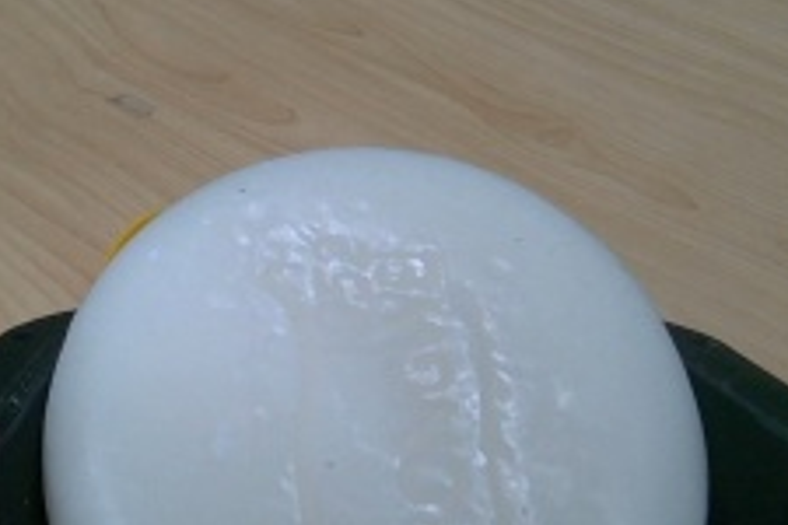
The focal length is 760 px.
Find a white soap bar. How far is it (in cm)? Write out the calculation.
Position in the image: (376, 446)
Endpoints: (47, 451), (702, 451)
Apparent span = 702 - 47 = 655 px
Physical span ≈ 6.3 cm
Distance from the camera = focal length × physical span / apparent span = 760 × 6.3 / 655 = 7.3 cm
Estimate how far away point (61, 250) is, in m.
0.284
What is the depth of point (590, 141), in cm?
29.6
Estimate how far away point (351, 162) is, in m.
0.085
